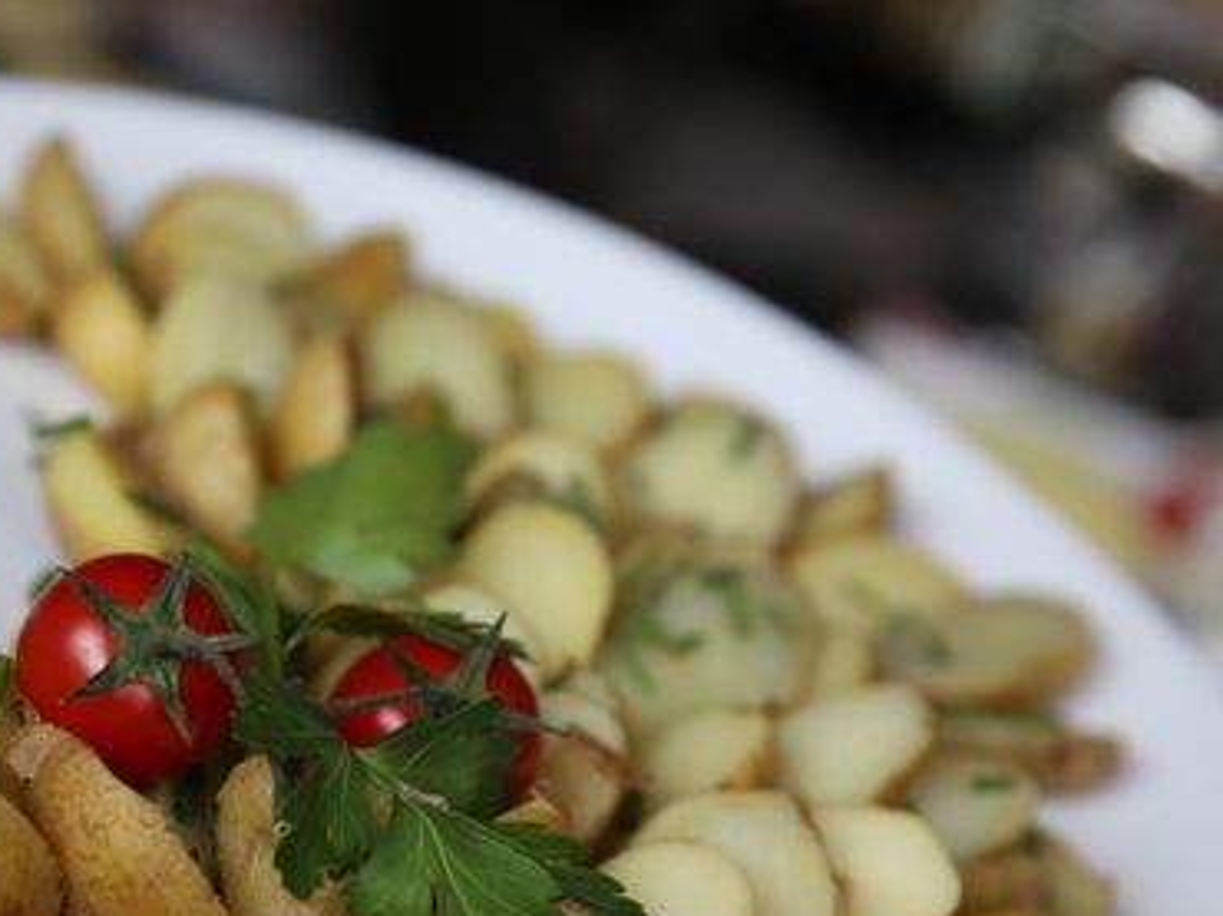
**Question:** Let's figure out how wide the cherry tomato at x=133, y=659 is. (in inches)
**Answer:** About 1 in.

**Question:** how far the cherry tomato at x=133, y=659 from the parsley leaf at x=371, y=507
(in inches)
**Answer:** About 4 in.

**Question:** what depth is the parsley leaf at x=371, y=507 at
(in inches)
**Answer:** About 21 in.

